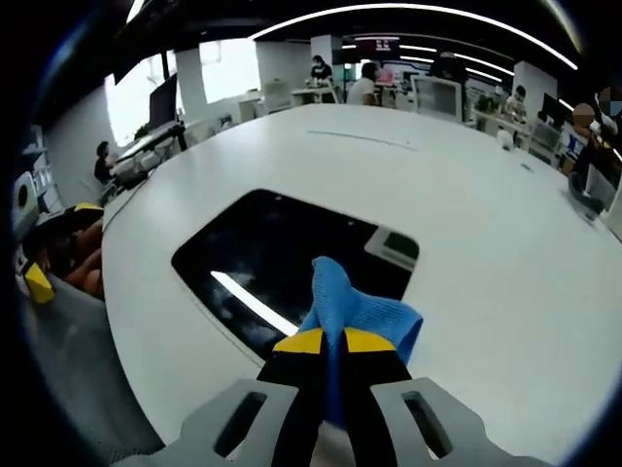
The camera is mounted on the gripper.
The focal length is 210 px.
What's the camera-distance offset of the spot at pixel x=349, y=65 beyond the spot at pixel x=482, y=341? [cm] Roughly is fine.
280 centimeters
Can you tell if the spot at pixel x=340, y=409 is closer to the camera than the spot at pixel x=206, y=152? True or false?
True
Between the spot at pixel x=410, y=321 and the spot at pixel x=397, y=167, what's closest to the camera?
The spot at pixel x=410, y=321
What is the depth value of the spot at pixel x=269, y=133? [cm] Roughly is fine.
54 centimeters
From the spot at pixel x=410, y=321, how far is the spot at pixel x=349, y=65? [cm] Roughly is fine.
440 centimeters
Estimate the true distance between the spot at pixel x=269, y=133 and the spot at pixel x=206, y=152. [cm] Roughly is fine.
20 centimeters
